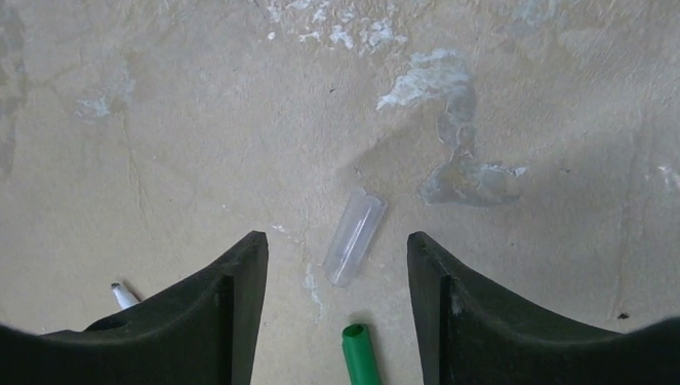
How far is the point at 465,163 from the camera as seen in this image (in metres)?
0.155

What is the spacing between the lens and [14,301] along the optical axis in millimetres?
284

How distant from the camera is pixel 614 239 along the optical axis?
0.145 metres

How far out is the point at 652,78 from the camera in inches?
5.05

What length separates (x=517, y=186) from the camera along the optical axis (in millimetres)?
151

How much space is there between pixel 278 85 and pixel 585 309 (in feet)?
0.457

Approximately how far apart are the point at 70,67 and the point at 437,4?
0.558ft

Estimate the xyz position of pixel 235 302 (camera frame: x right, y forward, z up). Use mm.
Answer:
(-24, 101, -25)

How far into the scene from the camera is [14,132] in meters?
0.234

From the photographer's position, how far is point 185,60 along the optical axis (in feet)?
0.599

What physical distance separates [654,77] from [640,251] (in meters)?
0.056

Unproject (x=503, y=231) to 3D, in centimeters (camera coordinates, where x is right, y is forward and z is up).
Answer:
(5.8, 15.8, -1.4)

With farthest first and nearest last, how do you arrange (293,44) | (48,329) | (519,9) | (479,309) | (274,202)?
(48,329), (274,202), (293,44), (519,9), (479,309)

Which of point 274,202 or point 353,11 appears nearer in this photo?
point 353,11

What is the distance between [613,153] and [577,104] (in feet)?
0.063

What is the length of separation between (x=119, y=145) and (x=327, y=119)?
0.109m

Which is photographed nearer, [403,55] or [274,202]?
[403,55]

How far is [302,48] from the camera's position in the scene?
0.163m

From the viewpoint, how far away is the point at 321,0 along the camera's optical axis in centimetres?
15.6

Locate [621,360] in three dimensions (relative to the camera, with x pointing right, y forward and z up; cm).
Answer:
(2.6, 4.1, -1.6)

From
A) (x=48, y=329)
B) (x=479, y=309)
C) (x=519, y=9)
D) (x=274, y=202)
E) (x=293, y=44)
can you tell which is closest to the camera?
(x=479, y=309)

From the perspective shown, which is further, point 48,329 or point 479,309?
point 48,329

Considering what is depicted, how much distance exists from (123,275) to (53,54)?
0.115 meters
